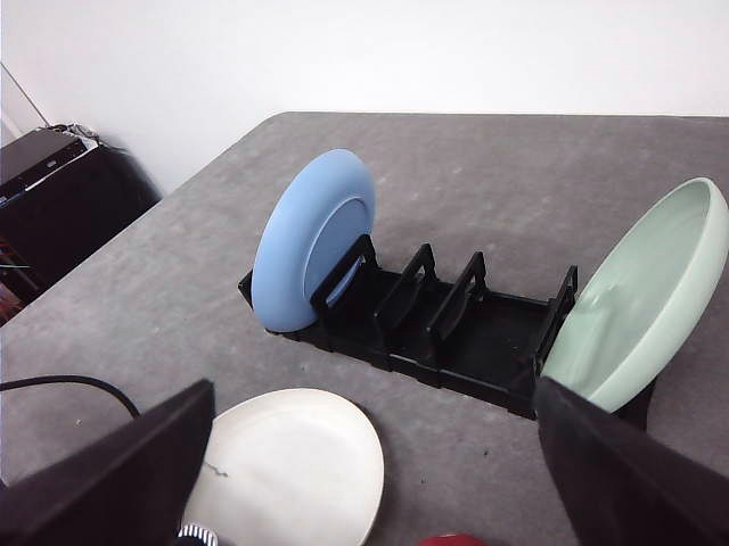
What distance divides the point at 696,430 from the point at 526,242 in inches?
10.27

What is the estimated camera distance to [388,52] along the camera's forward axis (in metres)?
0.86

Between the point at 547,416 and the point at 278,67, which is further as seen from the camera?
the point at 278,67

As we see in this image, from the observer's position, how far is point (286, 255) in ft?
1.48

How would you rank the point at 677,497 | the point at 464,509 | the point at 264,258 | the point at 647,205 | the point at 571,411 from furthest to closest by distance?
the point at 647,205
the point at 264,258
the point at 464,509
the point at 571,411
the point at 677,497

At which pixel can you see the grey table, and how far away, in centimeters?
[171, 296], 72.3 centimeters

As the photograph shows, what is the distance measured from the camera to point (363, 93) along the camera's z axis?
0.96 m

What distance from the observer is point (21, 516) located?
69 millimetres

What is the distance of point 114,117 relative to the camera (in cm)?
159.7

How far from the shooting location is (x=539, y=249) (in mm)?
572

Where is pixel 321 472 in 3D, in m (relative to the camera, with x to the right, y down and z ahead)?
(-0.046, 0.174, 0.448)

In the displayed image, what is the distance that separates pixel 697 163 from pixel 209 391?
2.114 feet

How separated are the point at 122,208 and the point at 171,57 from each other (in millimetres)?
713

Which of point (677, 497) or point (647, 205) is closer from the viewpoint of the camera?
point (677, 497)

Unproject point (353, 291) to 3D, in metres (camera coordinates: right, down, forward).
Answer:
(-0.023, 0.023, 0.578)

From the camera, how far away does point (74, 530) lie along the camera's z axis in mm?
72

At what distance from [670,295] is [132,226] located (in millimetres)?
878

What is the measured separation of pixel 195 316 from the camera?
67.3 cm
